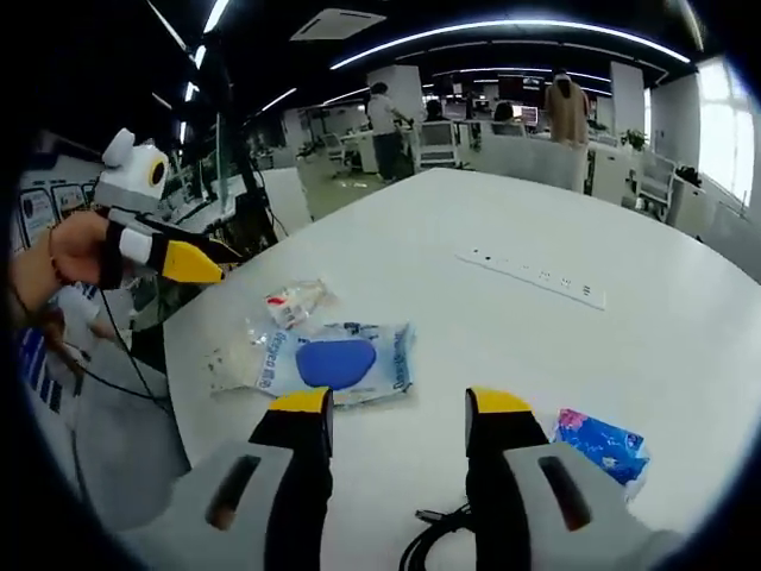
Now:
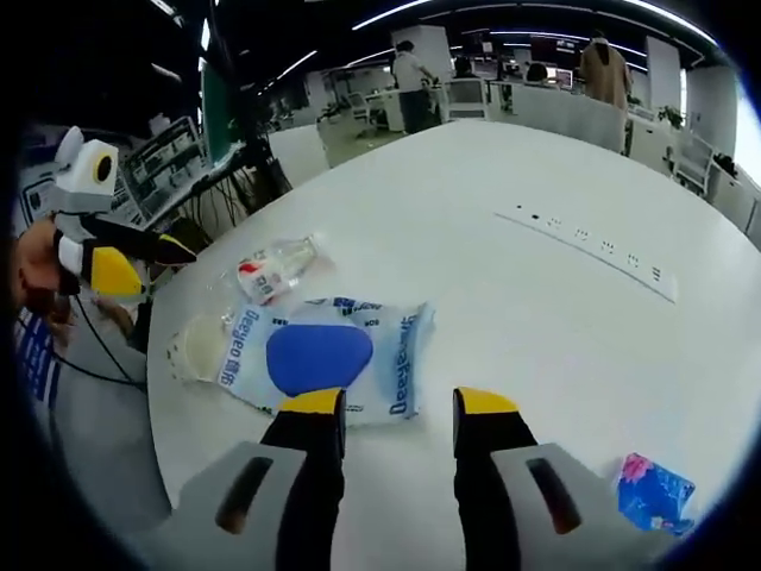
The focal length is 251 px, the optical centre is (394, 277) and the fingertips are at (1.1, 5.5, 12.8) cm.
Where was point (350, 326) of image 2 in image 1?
[358, 340]
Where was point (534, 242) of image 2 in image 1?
[487, 277]
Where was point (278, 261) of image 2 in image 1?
[298, 296]
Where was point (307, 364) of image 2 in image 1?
[330, 367]
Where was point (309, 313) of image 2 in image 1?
[326, 333]
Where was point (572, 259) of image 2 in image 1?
[516, 288]
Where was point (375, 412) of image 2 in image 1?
[381, 390]
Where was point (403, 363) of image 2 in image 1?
[399, 358]
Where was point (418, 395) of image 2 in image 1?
[411, 375]
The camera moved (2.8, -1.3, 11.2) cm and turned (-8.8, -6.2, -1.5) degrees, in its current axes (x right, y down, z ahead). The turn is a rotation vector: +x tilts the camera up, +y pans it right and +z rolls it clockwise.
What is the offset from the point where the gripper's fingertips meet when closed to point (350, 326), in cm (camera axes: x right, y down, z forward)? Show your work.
Match in image 1: (358, 340)
Lens distortion: small
Without the rotation = (358, 340) rotated by (8.8, 6.2, 1.5) degrees = (385, 299)
Disparity in x = 385 - 350 = 35 px
Pixels from centre = 385 - 394 = -9 px
Depth = (focal length * move right - pixels from centre * move ahead) / disparity = (251 * 2.8 - (-9) * 11.2) / 35 = (702.8 - (-100.8)) / 35 = 803.6 / 35 = 23.0 cm
Right of the camera = (x - centre x) * depth / focal length = (350 - 394) * 23.0 / 251 = -4.0 cm
Down from the camera = (y - centre y) * depth / focal length = (326 - 277) * 23.0 / 251 = 4.5 cm
Offset = (right, down, depth) - fingertips = (-4.0, 4.5, 23.0) - (1.1, 5.5, 12.8) = (-5.1, -1.0, 10.2) cm
Between the fingers? no
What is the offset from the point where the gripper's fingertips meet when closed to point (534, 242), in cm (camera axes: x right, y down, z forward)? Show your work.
Match in image 1: (487, 277)
Lens distortion: too large to triangulate
Depth ~ 27.1 cm
Right of the camera ~ 17.2 cm
Down from the camera ~ -4.3 cm
Offset = (right, down, depth) - fingertips = (17.2, -4.3, 27.1) - (1.1, 5.5, 12.8) = (16.1, -9.8, 14.3) cm
Between the fingers? no
